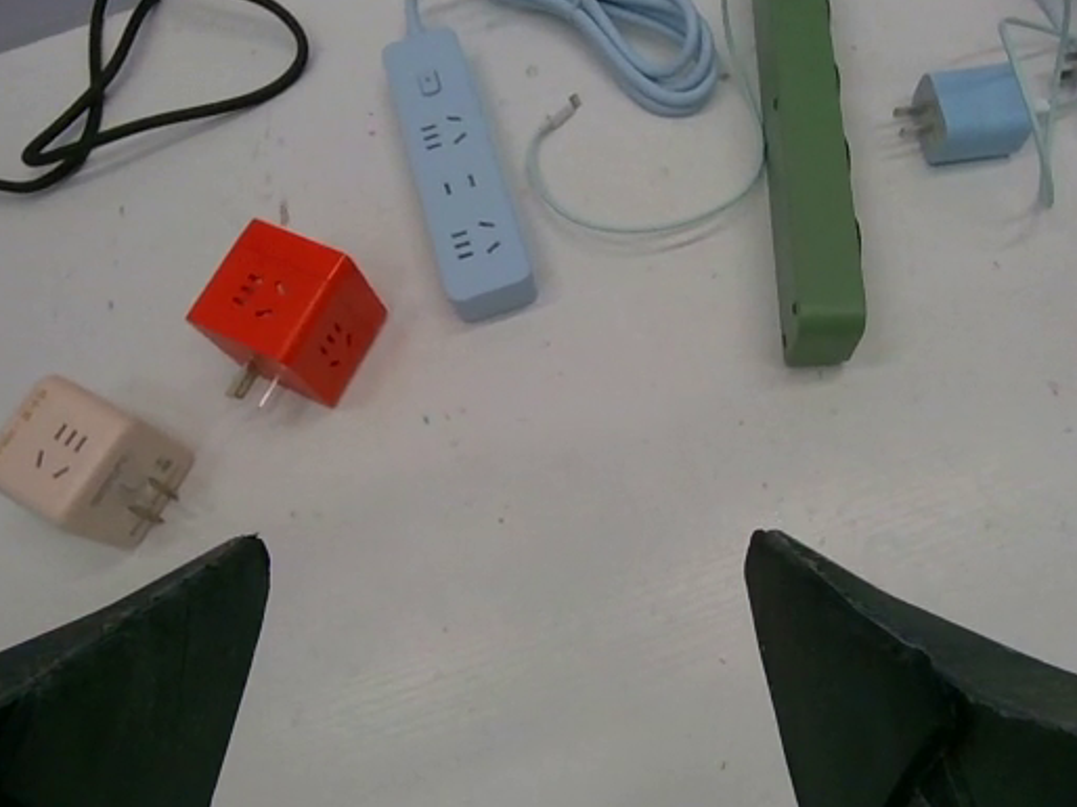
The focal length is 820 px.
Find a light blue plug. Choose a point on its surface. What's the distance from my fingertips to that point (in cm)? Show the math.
Where the fingertips would meet: at (508, 546), depth ≈ 14.8 cm
Light blue plug: at (971, 112), depth ≈ 38.5 cm
Forward = object depth − fingertip depth = 38.5 − 14.8 = 23.7 cm
Right of the fingertips ≈ 20.7 cm
Down from the fingertips ≈ -16.7 cm
Distance = √(forward² + right² + down²) = √(23.7² + 20.7² + (-16.7)²) = 35.6 cm
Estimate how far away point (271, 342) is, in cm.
35.5
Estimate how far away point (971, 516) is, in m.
0.347
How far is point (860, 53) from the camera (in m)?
0.440
